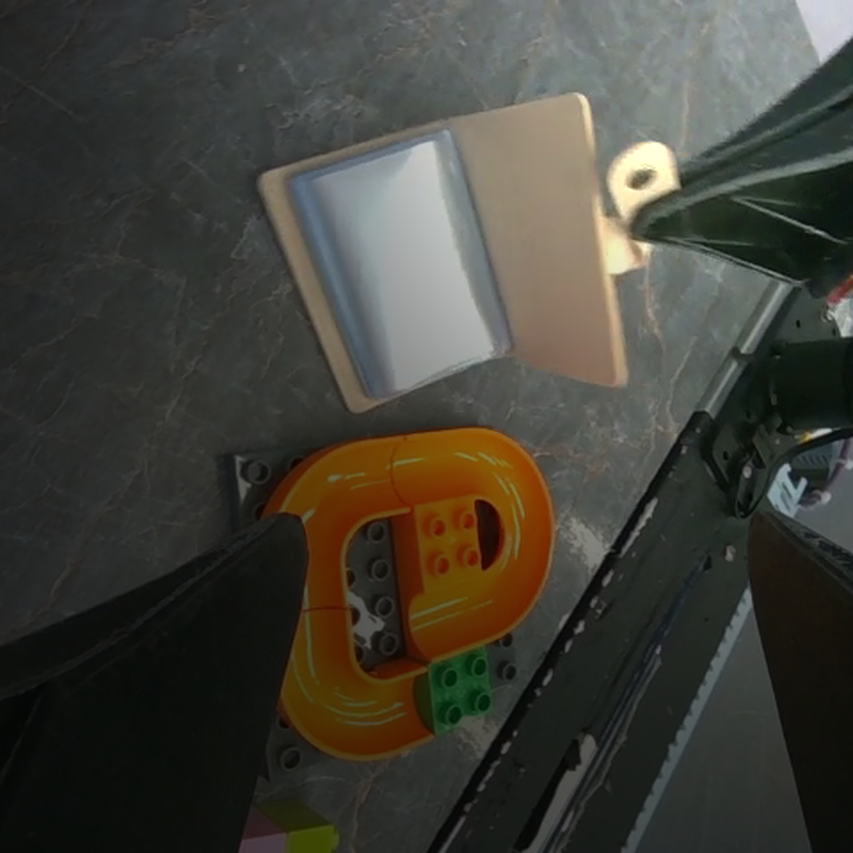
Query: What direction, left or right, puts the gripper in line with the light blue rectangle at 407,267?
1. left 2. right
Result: 1. left
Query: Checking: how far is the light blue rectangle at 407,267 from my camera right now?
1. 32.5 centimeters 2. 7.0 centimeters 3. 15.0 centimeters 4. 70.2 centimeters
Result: 1. 32.5 centimeters
